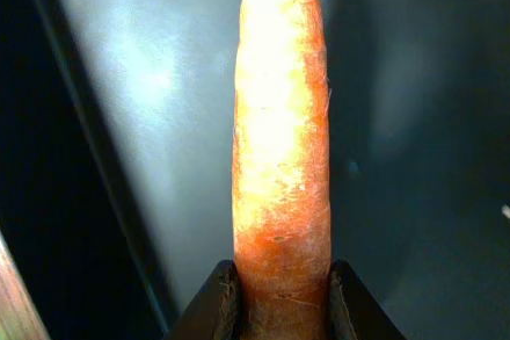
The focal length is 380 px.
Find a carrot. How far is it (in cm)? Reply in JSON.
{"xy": [281, 111], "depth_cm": 7.8}
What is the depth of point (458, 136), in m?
0.132
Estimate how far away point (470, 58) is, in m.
0.126
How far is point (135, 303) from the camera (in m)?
0.139
